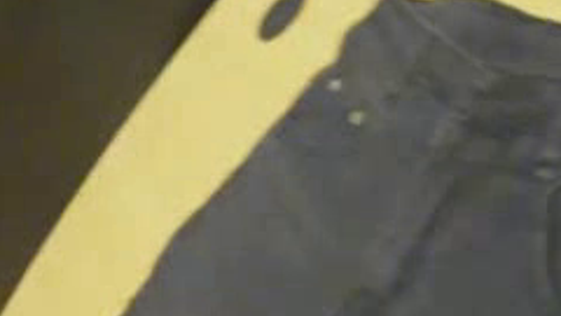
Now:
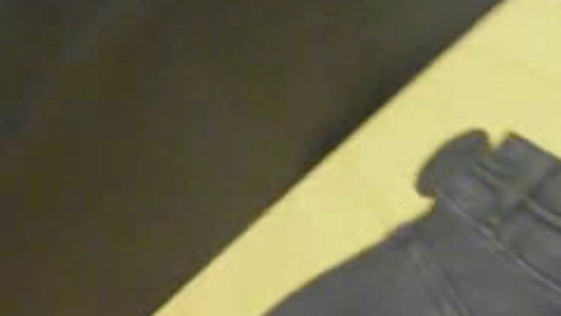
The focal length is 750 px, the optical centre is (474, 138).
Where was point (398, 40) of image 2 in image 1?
out of view
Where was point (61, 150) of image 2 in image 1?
out of view
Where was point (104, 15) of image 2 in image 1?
out of view
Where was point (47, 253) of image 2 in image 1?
out of view
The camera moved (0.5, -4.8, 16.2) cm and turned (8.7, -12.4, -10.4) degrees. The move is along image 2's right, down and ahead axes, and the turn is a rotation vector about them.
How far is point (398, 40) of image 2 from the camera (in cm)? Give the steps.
Match in image 1: out of view, so can't triangulate
Estimated depth ≈ 55.4 cm
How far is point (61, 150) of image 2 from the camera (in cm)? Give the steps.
Match in image 1: out of view, so can't triangulate
Estimated depth ≈ 46.3 cm
